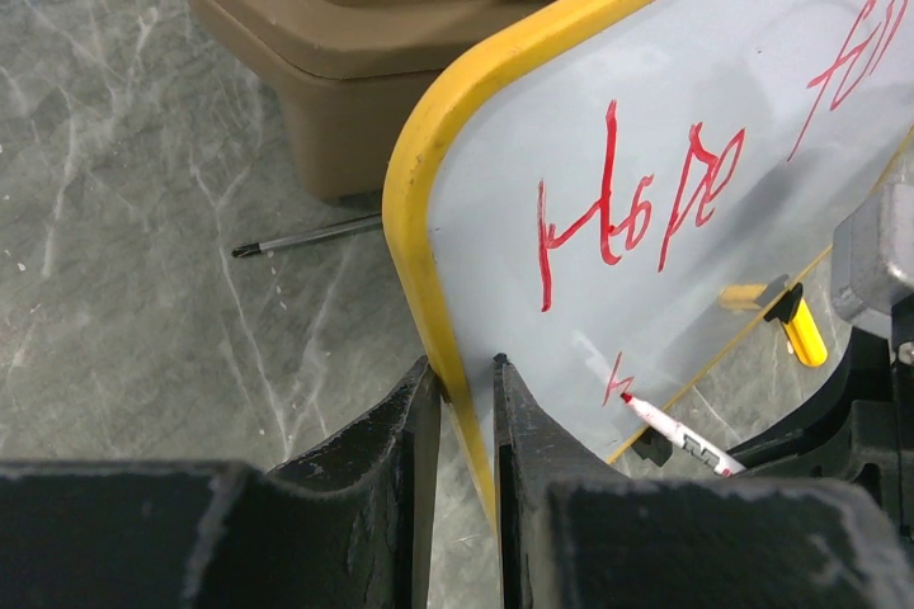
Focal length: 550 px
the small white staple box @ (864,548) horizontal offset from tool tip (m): No small white staple box in view
